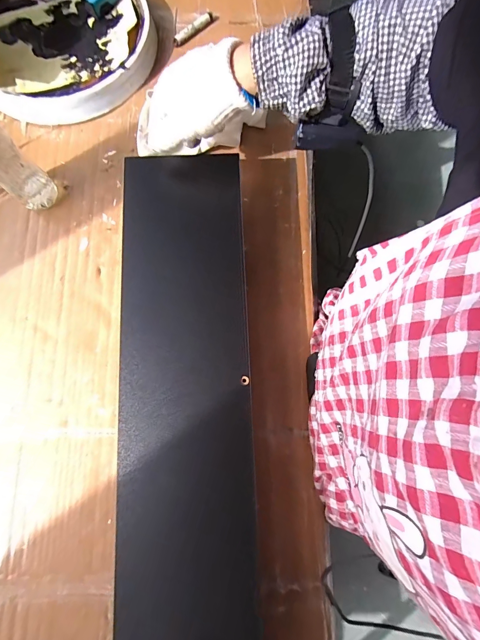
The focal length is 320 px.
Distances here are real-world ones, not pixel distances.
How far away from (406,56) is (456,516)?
331mm

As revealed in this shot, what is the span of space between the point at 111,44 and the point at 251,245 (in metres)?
0.40

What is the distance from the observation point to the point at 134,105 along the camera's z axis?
49.9cm

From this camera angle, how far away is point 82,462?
42.2 centimetres

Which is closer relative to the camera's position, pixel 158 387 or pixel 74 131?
pixel 158 387

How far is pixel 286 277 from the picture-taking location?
46.7 cm

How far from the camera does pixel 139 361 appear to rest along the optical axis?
1.177 feet

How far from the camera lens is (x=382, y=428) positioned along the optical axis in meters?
0.19

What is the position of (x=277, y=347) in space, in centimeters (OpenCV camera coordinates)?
(4.9, 3.6, 43.9)

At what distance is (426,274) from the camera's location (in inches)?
6.92

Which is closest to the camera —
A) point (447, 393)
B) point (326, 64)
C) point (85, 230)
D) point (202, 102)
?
point (447, 393)

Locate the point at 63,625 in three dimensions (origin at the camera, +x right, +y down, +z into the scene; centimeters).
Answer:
(-21.2, 36.3, 39.4)

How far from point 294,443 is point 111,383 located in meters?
0.26

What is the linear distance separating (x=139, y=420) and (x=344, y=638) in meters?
1.40

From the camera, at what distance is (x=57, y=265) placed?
458mm

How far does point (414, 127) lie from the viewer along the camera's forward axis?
1.078 ft

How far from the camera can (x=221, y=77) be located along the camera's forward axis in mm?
300

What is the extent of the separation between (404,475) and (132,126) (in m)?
0.57

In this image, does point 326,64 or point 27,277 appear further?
point 27,277

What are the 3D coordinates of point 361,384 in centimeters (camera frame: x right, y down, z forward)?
(9.1, 4.9, 25.0)

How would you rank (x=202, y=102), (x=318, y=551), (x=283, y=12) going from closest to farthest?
1. (x=202, y=102)
2. (x=318, y=551)
3. (x=283, y=12)

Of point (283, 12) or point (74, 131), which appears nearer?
point (74, 131)

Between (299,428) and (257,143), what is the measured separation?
434 mm
